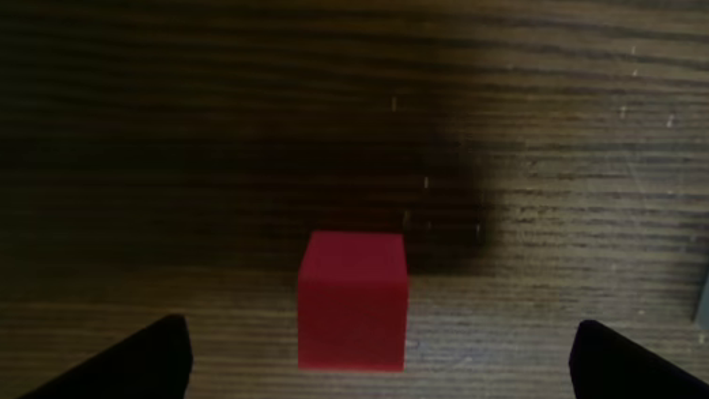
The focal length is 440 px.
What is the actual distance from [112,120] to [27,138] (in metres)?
0.025

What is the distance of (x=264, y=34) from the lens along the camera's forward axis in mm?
111

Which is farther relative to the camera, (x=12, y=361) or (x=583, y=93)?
(x=12, y=361)

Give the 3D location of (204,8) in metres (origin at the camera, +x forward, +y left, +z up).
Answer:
(0.110, 0.037, 0.048)

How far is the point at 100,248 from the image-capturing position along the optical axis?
0.133m

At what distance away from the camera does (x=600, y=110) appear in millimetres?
112

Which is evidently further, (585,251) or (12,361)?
(12,361)

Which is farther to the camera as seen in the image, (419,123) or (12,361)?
(12,361)

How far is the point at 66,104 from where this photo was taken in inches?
4.73

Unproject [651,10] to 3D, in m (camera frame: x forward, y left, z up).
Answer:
(0.104, -0.074, 0.047)

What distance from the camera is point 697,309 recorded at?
0.418 ft

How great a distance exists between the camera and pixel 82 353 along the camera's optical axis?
0.476ft

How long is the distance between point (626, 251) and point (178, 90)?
132 millimetres

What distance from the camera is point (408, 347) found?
0.451 feet

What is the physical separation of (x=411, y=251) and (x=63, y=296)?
107mm

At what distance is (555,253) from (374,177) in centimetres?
5.7

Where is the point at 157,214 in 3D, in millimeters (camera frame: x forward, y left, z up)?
(129, 56, -4)

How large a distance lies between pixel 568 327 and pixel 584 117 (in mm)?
64

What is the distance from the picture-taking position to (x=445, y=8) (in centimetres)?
10.7

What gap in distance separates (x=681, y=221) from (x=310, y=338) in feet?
0.350

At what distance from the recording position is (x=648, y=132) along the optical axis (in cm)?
11.3
